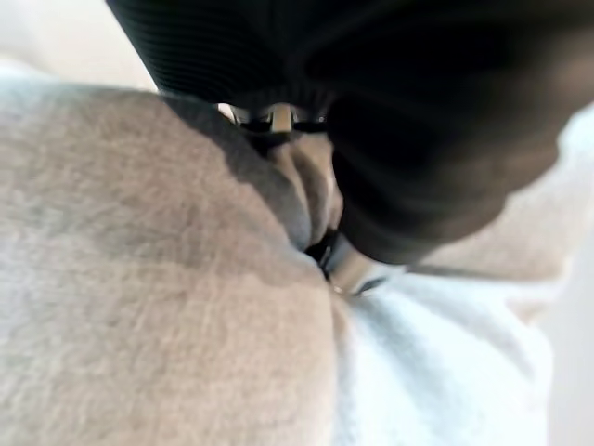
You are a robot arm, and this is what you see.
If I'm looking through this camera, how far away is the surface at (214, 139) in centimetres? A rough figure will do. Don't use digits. Eight centimetres
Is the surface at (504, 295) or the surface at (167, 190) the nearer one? The surface at (167, 190)
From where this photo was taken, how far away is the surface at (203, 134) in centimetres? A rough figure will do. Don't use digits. Eight centimetres
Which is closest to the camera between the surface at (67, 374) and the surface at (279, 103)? The surface at (67, 374)
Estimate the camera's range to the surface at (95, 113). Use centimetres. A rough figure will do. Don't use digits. Seven centimetres
